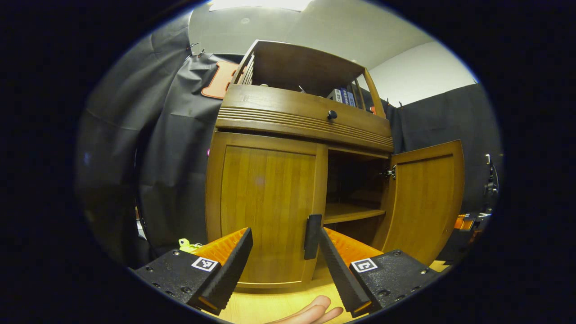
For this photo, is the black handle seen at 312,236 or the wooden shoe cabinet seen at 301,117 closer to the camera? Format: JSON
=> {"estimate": "black handle"}
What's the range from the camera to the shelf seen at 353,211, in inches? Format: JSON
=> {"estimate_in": 15.4}
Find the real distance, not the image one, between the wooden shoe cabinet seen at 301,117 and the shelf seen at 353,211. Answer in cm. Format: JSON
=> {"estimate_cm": 34.7}
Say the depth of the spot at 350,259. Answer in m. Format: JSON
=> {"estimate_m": 0.076}
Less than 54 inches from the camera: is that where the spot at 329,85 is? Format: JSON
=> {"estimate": true}
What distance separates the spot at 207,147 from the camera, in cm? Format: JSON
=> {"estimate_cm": 58.4}
